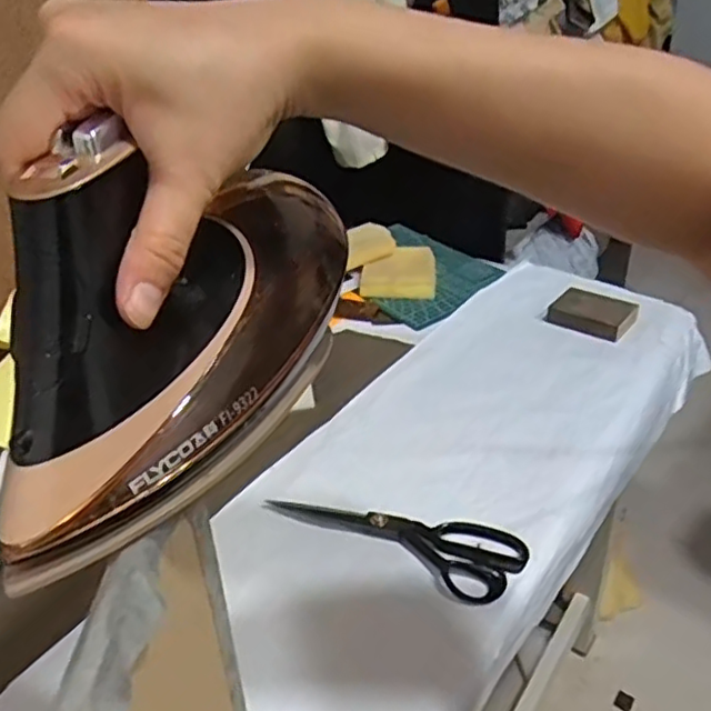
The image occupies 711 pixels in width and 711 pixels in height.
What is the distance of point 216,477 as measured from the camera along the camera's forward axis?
0.288 meters

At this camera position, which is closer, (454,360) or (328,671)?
(328,671)

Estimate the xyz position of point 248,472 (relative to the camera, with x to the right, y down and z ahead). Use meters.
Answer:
(-0.129, 0.141, 0.839)

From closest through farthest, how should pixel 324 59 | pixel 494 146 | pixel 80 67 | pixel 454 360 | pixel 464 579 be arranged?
pixel 80 67
pixel 324 59
pixel 494 146
pixel 464 579
pixel 454 360

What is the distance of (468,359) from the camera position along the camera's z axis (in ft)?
2.874

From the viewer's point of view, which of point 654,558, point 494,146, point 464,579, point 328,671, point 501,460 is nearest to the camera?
point 494,146

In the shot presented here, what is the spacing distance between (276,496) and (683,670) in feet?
3.273

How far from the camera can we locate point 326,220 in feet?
1.301

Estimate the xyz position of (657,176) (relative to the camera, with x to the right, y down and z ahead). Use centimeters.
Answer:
(13.6, -8.1, 31.5)

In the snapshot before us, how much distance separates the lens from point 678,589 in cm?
139.8

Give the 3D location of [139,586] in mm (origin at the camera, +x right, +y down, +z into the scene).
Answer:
(-78, 83, 251)

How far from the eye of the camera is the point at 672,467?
1.681m

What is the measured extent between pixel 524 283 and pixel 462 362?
8.78 inches

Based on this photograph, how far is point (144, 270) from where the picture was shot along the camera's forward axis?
242mm

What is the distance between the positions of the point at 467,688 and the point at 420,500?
0.194 metres

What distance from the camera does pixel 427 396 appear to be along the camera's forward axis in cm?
82.6

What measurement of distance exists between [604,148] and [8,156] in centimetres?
24.4

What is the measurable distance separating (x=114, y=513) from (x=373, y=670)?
1.188ft

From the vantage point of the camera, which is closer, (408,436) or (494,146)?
(494,146)

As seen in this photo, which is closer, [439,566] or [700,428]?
[439,566]

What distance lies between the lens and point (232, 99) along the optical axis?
0.249 m

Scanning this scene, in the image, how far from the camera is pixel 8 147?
23.8 cm

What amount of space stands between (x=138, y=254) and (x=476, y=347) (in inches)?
27.49
